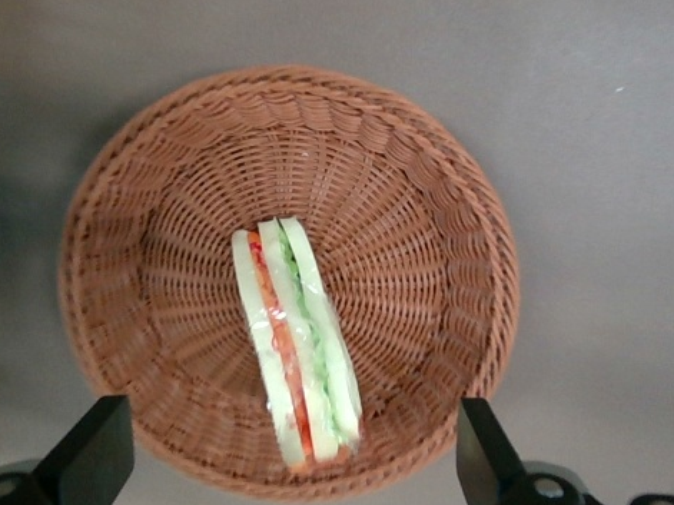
Answer false or true: the whole basket seen at (x=245, y=148) would be the shorter one if set beside the sandwich seen at (x=302, y=355). false
Is the arm more likely to bump nearby things while moving the sandwich seen at (x=302, y=355) than while moving the whole basket seen at (x=245, y=148)? no
